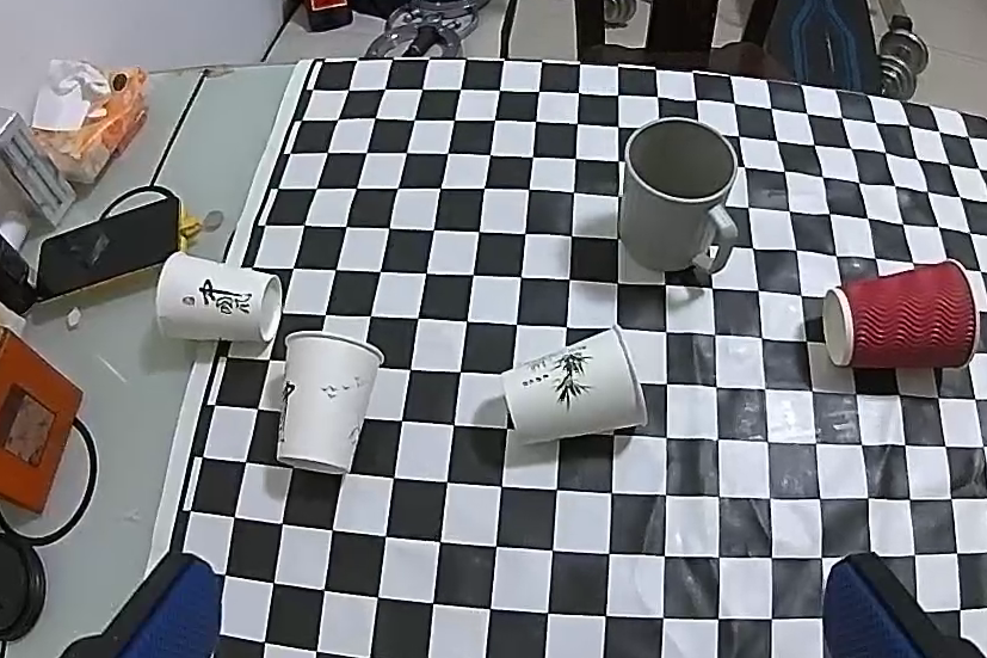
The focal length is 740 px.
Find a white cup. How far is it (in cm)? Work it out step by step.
Pixel: (329, 370)
Opposite edges: (320, 472), (335, 335)
Size in pixels = √((335 − 320)² + (472 − 335)²) = 138 px
Physical size ≈ 9.6 cm
Depth = focal length × physical size ÷ size in pixels = 740 × 9.6 ÷ 138 = 51.5 cm
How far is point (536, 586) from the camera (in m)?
0.489
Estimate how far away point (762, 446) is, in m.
0.530
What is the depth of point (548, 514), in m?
0.514
